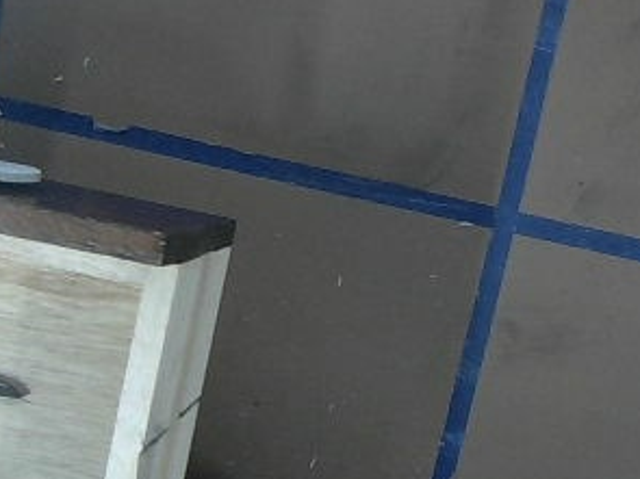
[request] Find the depth of the spot at pixel (567, 53). Answer in a sentence.
[reply] The distance from the camera to the spot at pixel (567, 53) is 43 cm.
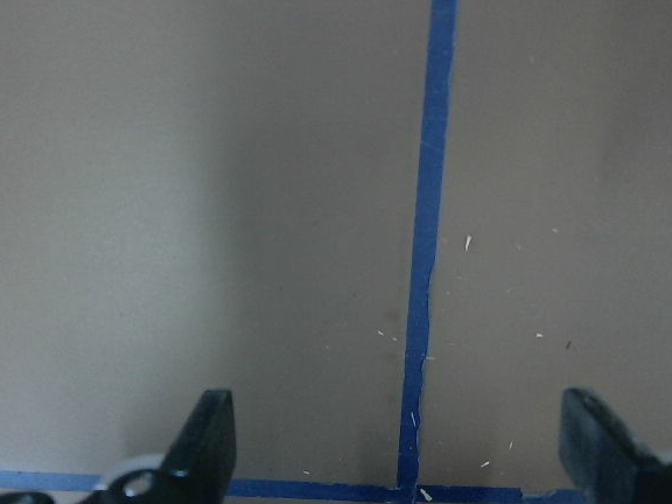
[request] Find the depth of the spot at pixel (88, 175). Answer in a sentence.
[reply] The distance from the camera to the spot at pixel (88, 175) is 23 cm.
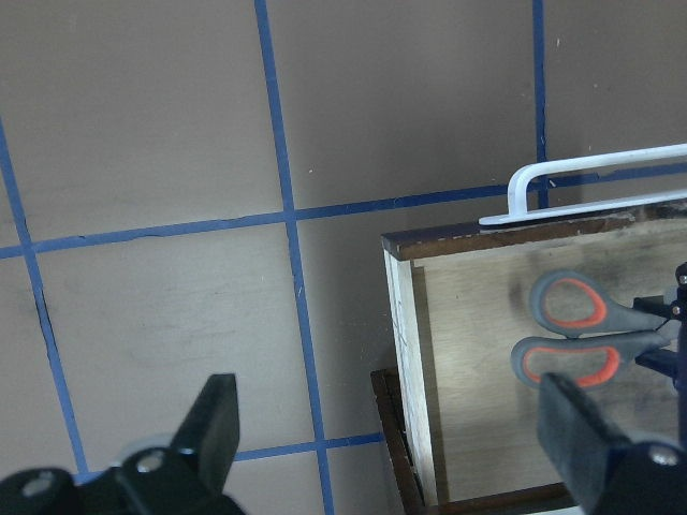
[request] Find the depth of the spot at pixel (496, 120). Answer in a sentence.
[reply] The distance from the camera to the spot at pixel (496, 120) is 46 cm.
